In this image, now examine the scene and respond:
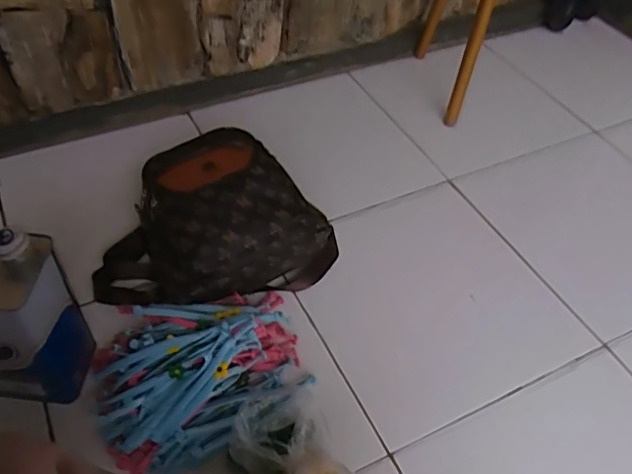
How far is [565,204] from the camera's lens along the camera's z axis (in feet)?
3.511

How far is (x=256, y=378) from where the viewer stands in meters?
0.758

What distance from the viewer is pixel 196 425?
702mm

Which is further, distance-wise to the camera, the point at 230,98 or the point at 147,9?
the point at 230,98

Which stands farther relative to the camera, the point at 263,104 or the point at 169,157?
the point at 263,104

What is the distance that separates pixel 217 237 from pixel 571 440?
550mm

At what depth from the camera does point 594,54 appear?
55.57 inches

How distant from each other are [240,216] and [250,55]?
1.560 feet

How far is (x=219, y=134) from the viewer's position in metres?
0.886

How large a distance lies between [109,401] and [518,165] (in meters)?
0.856

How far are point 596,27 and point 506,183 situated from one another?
0.643 m

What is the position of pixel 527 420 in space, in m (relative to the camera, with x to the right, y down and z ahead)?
(0.287, 0.250, 0.766)

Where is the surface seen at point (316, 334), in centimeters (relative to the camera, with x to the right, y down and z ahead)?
(0.0, 15.0, 83.9)

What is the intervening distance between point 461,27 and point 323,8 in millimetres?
403

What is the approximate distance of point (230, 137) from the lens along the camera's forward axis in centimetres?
87.0

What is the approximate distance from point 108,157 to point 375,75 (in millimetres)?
607

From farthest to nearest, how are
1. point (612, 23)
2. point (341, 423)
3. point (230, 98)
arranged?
point (612, 23)
point (230, 98)
point (341, 423)

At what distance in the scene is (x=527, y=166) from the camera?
1096 mm

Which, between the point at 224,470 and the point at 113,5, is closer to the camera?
the point at 224,470

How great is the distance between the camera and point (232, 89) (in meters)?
1.129

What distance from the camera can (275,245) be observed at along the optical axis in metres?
0.779

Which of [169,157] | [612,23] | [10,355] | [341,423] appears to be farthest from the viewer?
[612,23]

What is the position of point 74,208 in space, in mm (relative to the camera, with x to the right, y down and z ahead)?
(-487, -58, 1062)
